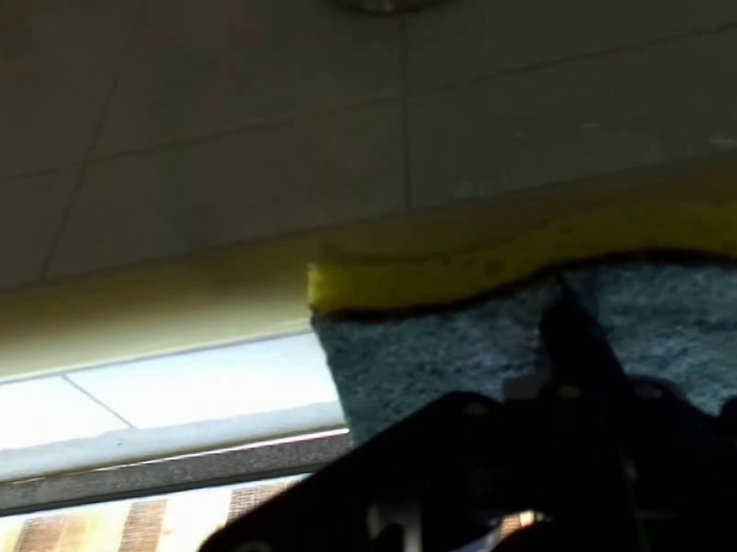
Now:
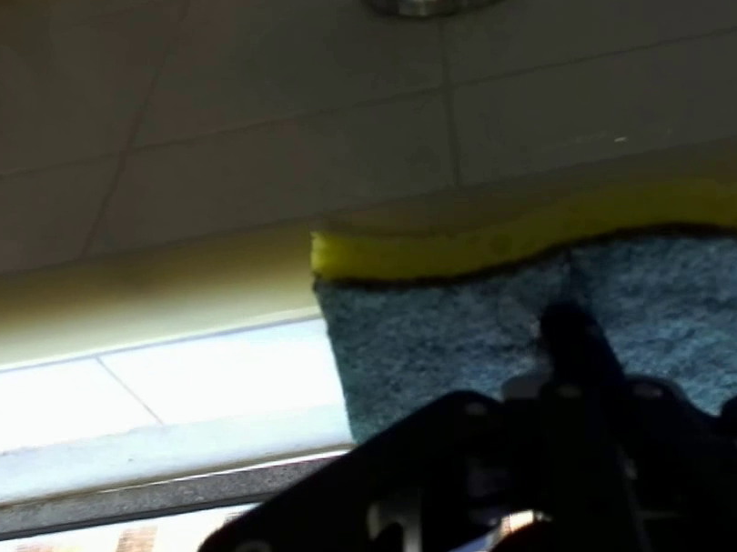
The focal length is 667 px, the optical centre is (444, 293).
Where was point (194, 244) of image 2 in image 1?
[149, 266]
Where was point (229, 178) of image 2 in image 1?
[186, 194]
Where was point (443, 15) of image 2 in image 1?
[407, 11]
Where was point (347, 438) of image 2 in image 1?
[333, 421]
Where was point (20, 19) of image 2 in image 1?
out of view
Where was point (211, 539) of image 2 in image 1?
on the gripper
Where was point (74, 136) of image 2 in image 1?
[36, 143]
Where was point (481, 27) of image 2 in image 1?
[444, 25]
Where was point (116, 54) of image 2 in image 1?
[78, 48]
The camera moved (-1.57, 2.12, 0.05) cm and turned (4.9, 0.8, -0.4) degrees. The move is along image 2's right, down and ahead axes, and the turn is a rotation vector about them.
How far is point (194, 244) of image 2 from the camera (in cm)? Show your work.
Same point in image 1: (149, 266)
Lens distortion: small
Corrected for the turn = (149, 266) rotated by (-4.9, -0.8, 0.4) degrees = (138, 321)
Shift in y = 321 - 244 = 77 px
Pixels from centre = 321 - 293 = 28 px
Depth = (focal length * move down - pixels from centre * move ahead) / shift = (667 * 2.12 - 28 * 0.05) / 77 = (1414.04 - 1.4) / 77 = 1412.64 / 77 = 18.3 cm
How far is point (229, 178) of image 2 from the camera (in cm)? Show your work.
Same point in image 1: (186, 194)
Lens distortion: small
Corrected for the turn = (186, 194) rotated by (-4.9, -0.8, 0.4) degrees = (178, 250)
Shift in y = 250 - 178 = 72 px
Pixels from centre = 250 - 293 = -43 px
Depth = (focal length * move down - pixels from centre * move ahead) / shift = (667 * 2.12 - (-43) * 0.05) / 72 = (1414.04 - (-2.15)) / 72 = 1416.19 / 72 = 19.7 cm
